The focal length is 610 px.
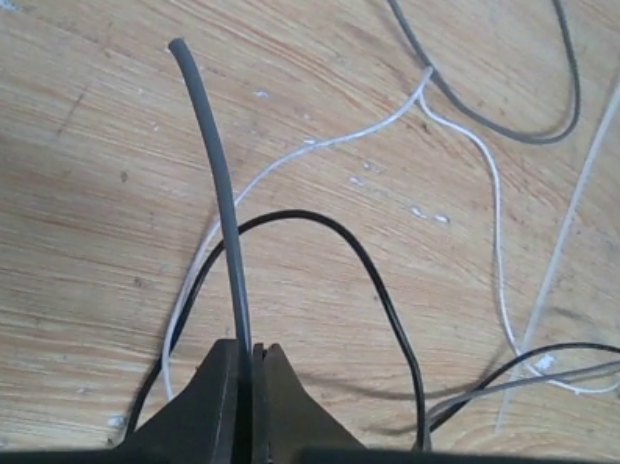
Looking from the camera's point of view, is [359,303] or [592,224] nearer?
[359,303]

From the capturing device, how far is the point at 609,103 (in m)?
0.387

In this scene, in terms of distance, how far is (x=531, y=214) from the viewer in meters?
0.330

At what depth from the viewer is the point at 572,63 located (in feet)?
1.193

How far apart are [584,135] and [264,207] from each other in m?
0.228

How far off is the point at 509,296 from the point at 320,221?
12.4cm

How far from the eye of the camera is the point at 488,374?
29.7 cm

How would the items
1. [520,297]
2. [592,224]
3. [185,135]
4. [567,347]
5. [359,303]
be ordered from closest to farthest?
1. [185,135]
2. [359,303]
3. [520,297]
4. [567,347]
5. [592,224]

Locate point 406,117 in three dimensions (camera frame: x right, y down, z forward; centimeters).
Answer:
(4.1, -4.9, 27.7)

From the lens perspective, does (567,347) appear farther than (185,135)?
Yes

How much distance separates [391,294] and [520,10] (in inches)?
6.93

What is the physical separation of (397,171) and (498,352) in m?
0.106

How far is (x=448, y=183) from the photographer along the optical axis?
290 mm

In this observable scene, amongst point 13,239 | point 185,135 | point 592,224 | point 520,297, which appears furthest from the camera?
point 592,224

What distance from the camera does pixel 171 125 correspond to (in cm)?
20.4

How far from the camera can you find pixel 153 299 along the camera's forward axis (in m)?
0.193

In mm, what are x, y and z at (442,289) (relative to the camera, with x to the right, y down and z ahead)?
(59, 27, 282)

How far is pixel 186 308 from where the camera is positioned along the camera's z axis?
20.0cm

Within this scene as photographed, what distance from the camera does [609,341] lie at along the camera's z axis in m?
0.369

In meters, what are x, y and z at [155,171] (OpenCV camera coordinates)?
(-0.051, -0.020, 0.198)

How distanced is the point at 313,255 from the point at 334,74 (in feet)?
0.242

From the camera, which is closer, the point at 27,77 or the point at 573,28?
the point at 27,77

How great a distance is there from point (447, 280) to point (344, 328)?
0.065m
